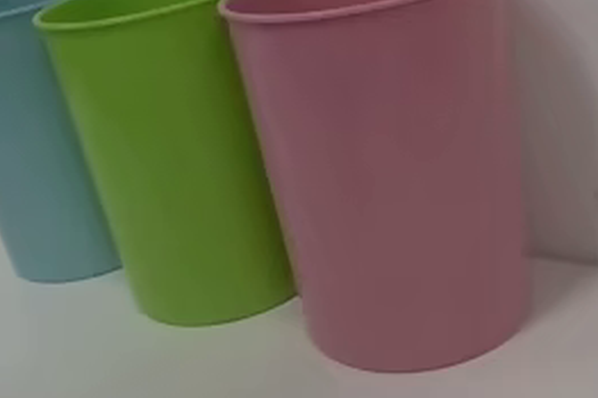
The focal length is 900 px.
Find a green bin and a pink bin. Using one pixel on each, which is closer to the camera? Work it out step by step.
Green bin: at (158, 105), depth ≈ 55.4 cm
Pink bin: at (389, 130), depth ≈ 46.4 cm
Depths: 46.4 < 55.4
Closer: pink bin
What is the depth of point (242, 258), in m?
0.607
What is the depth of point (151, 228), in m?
0.598
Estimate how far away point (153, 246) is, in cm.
60.7
